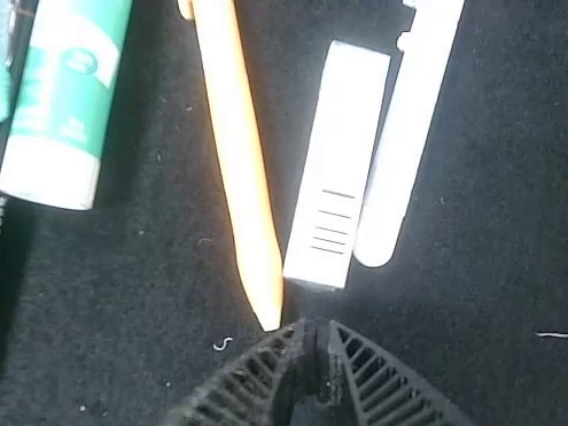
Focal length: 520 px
the eraser real width: 1.6 cm.
camera depth of the eraser: 12.8 cm.
the white pen at (405, 126) range from camera: 14.0 cm.
the eraser major axis length: 6.0 cm.
distance camera to the yellow pen at (240, 161): 13.4 cm.
